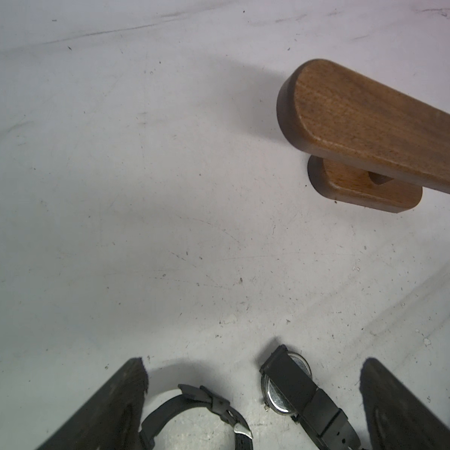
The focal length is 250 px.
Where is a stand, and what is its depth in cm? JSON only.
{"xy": [409, 132], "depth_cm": 16.3}
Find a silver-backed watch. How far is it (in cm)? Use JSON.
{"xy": [288, 387], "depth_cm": 17.5}
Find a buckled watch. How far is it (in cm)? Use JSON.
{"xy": [206, 405], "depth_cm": 15.2}
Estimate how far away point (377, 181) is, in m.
0.231
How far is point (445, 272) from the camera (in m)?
0.279
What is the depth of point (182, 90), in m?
0.204
